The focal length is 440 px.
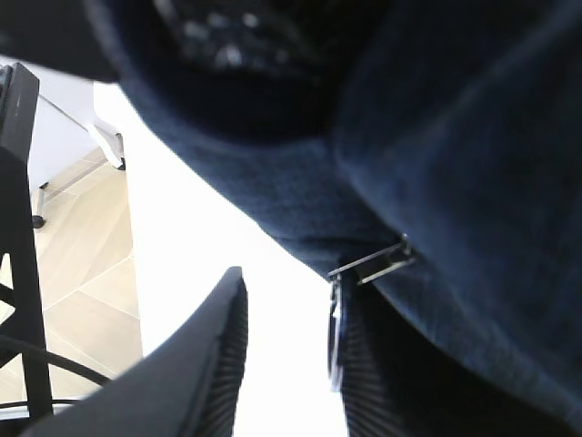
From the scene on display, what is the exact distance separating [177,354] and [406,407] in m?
0.039

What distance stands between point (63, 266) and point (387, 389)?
1.666 m

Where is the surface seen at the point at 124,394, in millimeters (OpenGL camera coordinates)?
(-25, -28, -66)

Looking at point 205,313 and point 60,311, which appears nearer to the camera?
point 205,313

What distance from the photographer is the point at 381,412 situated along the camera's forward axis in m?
0.069

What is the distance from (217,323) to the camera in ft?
0.293

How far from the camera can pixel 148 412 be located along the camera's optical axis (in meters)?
0.061

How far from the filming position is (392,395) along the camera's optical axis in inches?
2.56

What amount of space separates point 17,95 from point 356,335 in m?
0.400

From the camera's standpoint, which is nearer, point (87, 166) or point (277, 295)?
point (277, 295)

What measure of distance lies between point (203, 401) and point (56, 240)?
69.42 inches

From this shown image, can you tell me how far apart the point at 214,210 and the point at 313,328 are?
94 mm

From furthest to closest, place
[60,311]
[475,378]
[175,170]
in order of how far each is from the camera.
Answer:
1. [60,311]
2. [175,170]
3. [475,378]

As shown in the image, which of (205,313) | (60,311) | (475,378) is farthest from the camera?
(60,311)

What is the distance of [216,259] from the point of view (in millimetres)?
229

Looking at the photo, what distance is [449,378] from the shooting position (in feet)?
0.230

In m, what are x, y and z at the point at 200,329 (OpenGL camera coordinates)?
(-0.018, -0.025, -0.087)

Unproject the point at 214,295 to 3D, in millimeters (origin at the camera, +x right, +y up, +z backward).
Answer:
(-18, -21, -101)

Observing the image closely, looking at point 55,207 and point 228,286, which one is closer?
point 228,286

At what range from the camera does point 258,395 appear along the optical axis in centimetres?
18.4

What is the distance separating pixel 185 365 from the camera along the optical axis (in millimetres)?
75

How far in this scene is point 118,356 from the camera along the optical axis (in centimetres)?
120.3

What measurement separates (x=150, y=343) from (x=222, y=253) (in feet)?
0.184
